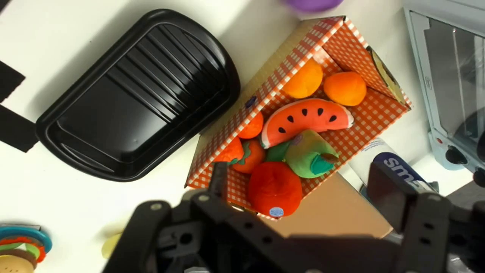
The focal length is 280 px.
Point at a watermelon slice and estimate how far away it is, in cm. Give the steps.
Position in the image: (317, 115)
Edges: (262, 129), (346, 108)
Size in the image = √((346 − 262)² + (129 − 108)²) = 87 px
Real size ≈ 12.2 cm
Distance = focal length × real size / size in the image = 280 × 12.2 / 87 = 39.3 cm
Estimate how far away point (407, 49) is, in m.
0.432
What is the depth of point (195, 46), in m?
0.344
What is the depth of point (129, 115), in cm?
38.2
